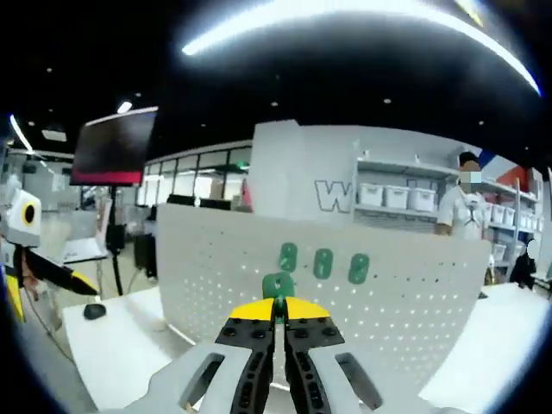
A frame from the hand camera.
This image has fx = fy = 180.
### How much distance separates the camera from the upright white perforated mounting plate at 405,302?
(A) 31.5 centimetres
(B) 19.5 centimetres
(B)

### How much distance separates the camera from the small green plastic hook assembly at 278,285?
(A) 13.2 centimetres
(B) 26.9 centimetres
(A)

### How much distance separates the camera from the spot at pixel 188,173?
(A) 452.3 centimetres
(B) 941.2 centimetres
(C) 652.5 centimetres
(A)

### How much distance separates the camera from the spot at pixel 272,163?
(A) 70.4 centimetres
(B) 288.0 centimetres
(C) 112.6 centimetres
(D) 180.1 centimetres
(B)

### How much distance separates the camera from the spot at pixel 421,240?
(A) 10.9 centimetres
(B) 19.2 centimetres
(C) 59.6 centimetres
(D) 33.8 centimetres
(B)

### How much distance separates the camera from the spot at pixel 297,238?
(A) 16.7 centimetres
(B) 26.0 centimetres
(B)

